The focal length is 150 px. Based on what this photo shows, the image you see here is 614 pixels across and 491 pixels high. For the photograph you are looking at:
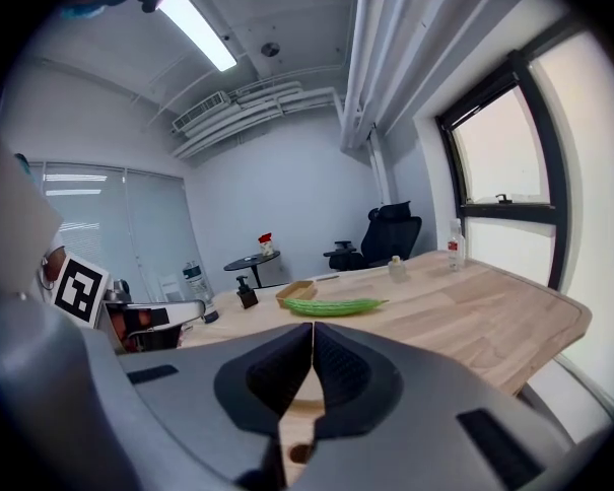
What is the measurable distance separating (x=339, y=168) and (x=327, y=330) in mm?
2167

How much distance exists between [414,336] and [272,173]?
2.29 meters

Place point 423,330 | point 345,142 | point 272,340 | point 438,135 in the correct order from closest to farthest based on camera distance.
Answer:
point 272,340, point 423,330, point 438,135, point 345,142

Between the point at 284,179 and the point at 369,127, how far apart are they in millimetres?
1268

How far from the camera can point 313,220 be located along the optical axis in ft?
6.89

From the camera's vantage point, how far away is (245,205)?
220.5cm

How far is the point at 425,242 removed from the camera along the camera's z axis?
126.0 cm

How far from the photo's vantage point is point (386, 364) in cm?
5.2

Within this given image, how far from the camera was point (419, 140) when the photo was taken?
0.95 metres

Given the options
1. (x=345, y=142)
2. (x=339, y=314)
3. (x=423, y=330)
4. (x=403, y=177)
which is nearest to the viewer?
(x=423, y=330)

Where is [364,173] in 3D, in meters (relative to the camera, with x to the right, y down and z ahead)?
(0.775, -0.966, 1.880)

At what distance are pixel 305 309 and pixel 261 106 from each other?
237.7 cm

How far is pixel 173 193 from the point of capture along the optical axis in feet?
6.66

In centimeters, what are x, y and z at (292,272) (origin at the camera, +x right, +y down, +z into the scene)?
(-21.2, 40.1, 227.2)

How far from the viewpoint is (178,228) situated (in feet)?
6.83

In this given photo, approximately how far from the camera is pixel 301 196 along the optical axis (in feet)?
6.77

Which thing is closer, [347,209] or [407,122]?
[407,122]

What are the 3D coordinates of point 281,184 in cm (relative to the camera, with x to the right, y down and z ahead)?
(-36.2, -86.6, 207.4)

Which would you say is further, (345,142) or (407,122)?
(345,142)

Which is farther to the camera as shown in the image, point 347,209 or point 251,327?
point 347,209

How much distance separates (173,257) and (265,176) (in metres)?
1.84

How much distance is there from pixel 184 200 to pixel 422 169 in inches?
133.95

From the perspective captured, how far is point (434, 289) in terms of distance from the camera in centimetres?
40.8
